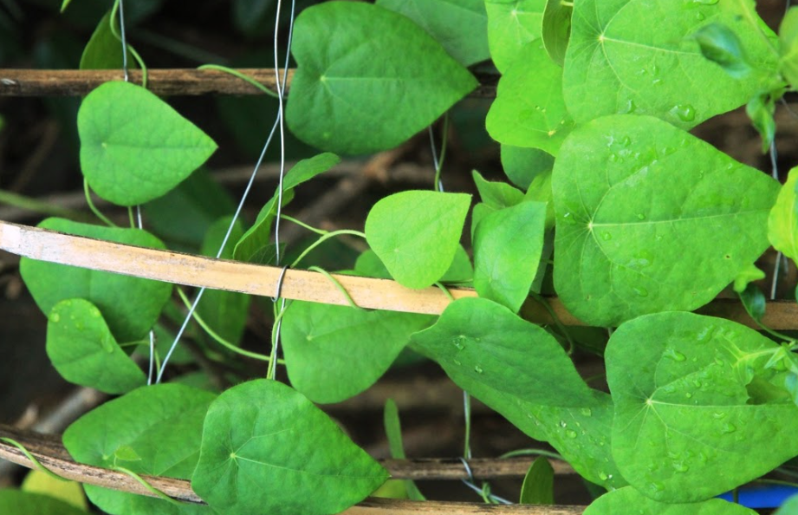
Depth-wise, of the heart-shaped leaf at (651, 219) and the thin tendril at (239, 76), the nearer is the heart-shaped leaf.
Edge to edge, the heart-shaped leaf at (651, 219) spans 7.5 cm.
